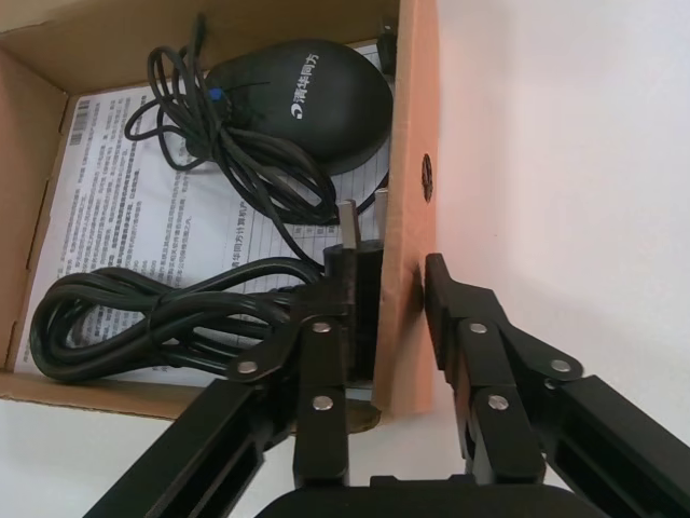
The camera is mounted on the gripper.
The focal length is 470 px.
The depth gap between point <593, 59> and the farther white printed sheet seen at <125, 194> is 0.074 metres.
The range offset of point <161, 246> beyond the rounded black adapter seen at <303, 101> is 0.058 metres.
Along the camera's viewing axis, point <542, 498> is 0.062 metres out.
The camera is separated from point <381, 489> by 0.066 metres.
